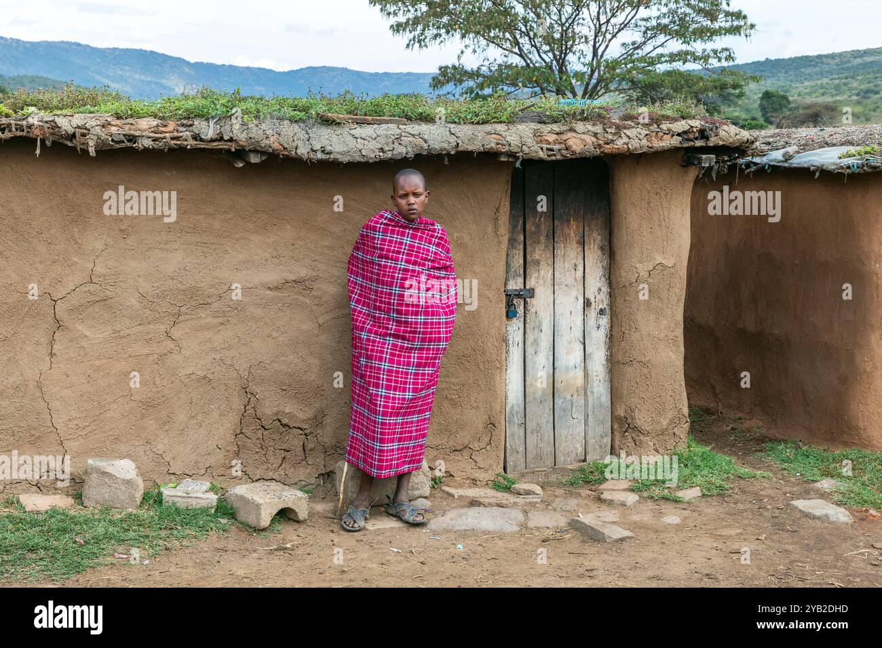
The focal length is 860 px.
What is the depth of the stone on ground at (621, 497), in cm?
553.5
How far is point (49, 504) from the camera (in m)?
4.770
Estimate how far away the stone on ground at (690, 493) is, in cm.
568.8
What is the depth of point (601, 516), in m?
5.293
